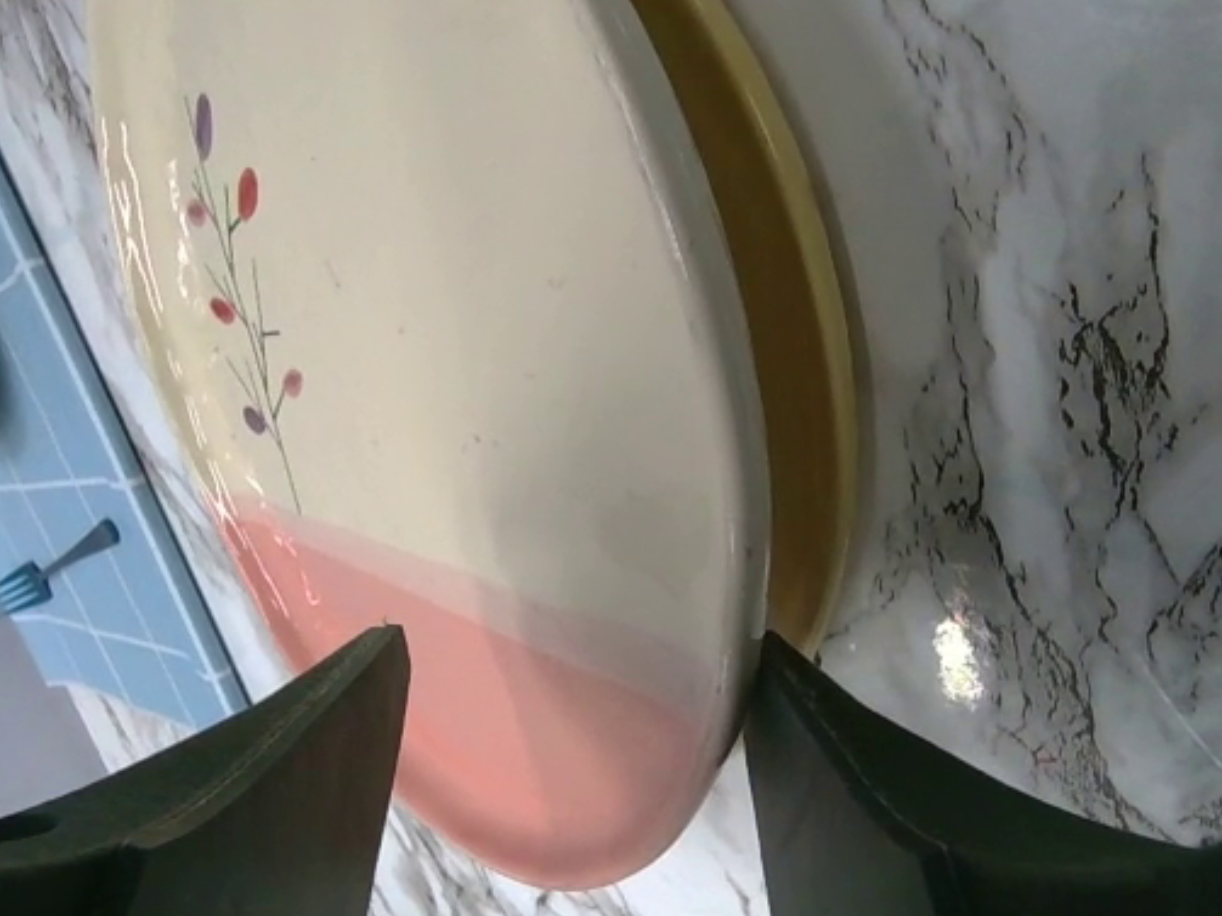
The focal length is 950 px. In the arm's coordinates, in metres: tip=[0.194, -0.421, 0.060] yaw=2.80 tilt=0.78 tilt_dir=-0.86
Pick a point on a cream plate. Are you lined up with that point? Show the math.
Cream plate: pixel (423, 251)
Where the gripper would land if lowered vertically: (639, 602)
Offset right in the picture: about -0.054 m
Offset up in the picture: about 0.050 m
Picture right, in the arm's axes = (cos(yaw), sin(yaw)) = (cos(2.80), sin(2.80)) = (-0.942, 0.335)
Picture up, in the arm's axes = (-sin(yaw), cos(yaw)) = (-0.335, -0.942)
Move = offset right * picture right + offset up * picture up = -0.054 * (-0.942, 0.335) + 0.050 * (-0.335, -0.942) = (0.034, -0.065) m
Target = tip + move = (0.194, -0.421) + (0.034, -0.065) = (0.228, -0.486) m
Length of the move = sqrt(0.034^2 + (-0.065)^2) = 0.073 m
Lined up (within 0.02 m)? 0.073 >= 0.02, so no
